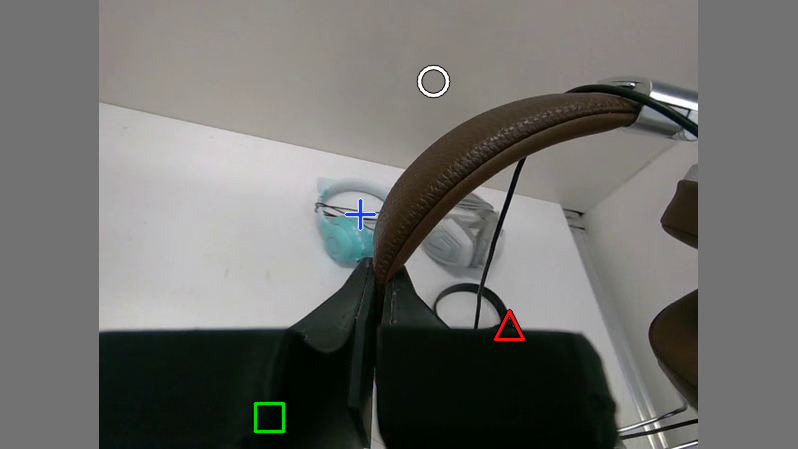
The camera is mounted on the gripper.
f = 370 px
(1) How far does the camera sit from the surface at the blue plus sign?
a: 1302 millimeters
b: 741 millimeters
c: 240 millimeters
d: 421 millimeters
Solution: b
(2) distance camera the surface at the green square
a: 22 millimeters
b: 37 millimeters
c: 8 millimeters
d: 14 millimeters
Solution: b
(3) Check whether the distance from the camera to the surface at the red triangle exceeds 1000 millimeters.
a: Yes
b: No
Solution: b
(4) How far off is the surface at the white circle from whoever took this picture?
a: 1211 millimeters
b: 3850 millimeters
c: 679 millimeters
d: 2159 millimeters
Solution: c
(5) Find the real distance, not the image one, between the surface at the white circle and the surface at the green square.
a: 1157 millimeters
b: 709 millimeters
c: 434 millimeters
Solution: b
